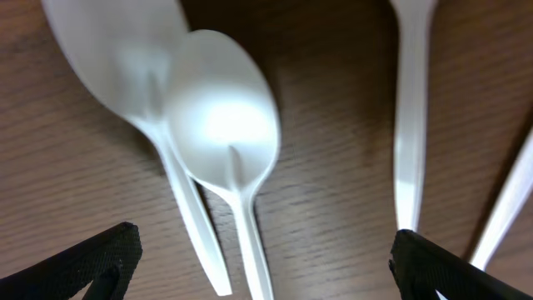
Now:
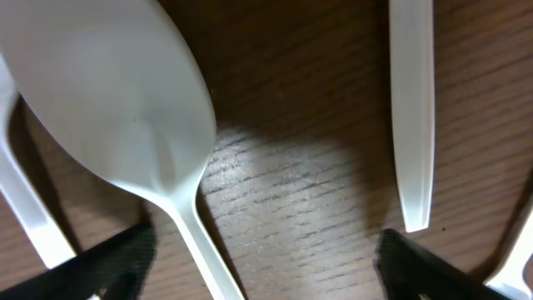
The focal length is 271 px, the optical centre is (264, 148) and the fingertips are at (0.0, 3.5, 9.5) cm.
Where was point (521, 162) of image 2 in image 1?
[482, 187]
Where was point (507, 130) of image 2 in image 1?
[474, 163]
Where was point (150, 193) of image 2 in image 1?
[224, 191]
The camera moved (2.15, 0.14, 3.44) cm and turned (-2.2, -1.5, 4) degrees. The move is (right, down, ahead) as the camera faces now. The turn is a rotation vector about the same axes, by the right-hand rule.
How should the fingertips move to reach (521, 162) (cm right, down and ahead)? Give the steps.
Same point in image 1: (482, 187)
Lens distortion: small
With the camera's turn undone = (482, 187) rotated by (2.2, 1.5, -4) degrees = (495, 161)
Disparity in x = 495 - 521 = -26 px
Pixels from centre = 495 - 264 = 231 px
Depth = (focal length * move right - pixels from centre * move ahead) / disparity = (271 * 2.15 - 231 * 3.44) / (-26) = (582.65 - 794.64) / (-26) = -211.99 / (-26) = 8.2 cm
Right of the camera = (x - centre x) * depth / focal length = (521 - 264) * 8.2 / 271 = 7.8 cm
Down from the camera = (y - centre y) * depth / focal length = (162 - 148) * 8.2 / 271 = 0.4 cm
From the fingertips = (right, down, depth) - fingertips = (7.8, 0.4, 8.2) - (0.0, 3.5, 9.5) = (7.8, -3.1, -1.3) cm
Would the fingertips close on that exact spot? no
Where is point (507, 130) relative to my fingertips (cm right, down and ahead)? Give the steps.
Same point in image 1: (474, 163)
Lens distortion: small
With the camera's turn undone = (474, 163) rotated by (2.2, 1.5, -4) degrees = (486, 138)
Disparity in x = 486 - 507 = -21 px
Pixels from centre = 486 - 264 = 222 px
Depth = (focal length * move right - pixels from centre * move ahead) / disparity = (271 * 2.15 - 222 * 3.44) / (-21) = (582.65 - 763.68) / (-21) = -181.03 / (-21) = 8.6 cm
Right of the camera = (x - centre x) * depth / focal length = (507 - 264) * 8.6 / 271 = 7.7 cm
Down from the camera = (y - centre y) * depth / focal length = (130 - 148) * 8.6 / 271 = -0.6 cm
From the fingertips = (right, down, depth) - fingertips = (7.7, -0.6, 8.6) - (0.0, 3.5, 9.5) = (7.7, -4.1, -0.9) cm
Would the fingertips close on that exact spot? no
